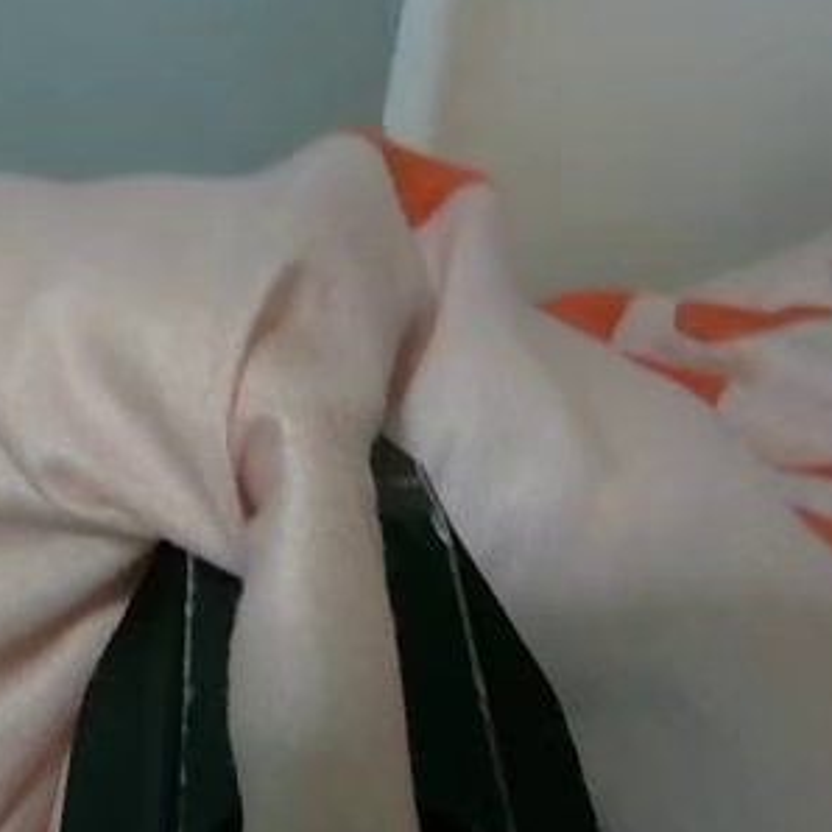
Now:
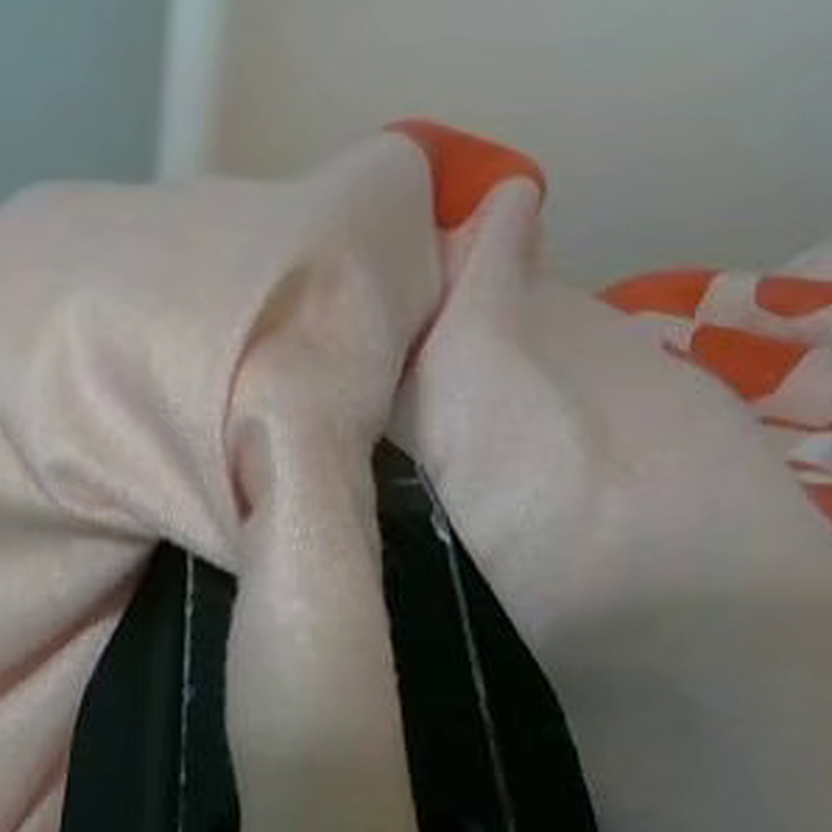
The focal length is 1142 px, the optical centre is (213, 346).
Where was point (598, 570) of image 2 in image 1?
moved
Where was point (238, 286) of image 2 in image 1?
moved
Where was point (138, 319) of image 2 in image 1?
moved
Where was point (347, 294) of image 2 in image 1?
moved
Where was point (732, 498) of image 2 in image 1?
moved
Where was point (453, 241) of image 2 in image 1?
moved
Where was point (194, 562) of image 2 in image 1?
on the gripper
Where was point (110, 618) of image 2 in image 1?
moved
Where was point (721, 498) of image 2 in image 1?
moved
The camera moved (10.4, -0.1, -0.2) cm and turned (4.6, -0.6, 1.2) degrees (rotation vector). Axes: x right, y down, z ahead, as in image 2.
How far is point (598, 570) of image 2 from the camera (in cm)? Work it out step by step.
Same point in image 1: it moved, so can't triangulate
Depth: about 9.0 cm
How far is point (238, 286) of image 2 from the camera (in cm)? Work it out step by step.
Same point in image 1: it moved, so can't triangulate
Depth: about 9.0 cm
